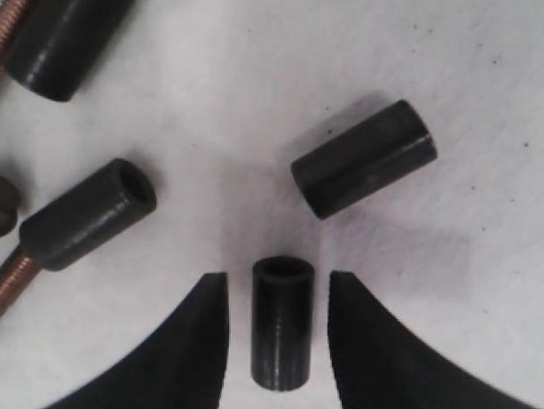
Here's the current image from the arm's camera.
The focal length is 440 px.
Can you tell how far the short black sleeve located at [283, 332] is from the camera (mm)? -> 125 mm
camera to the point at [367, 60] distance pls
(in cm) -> 11.8 cm
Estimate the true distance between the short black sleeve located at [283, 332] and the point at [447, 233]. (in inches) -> 2.2 in
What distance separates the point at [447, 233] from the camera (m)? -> 0.128 m
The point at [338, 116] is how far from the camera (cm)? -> 12.2 cm
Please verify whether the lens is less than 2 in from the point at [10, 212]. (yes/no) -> No
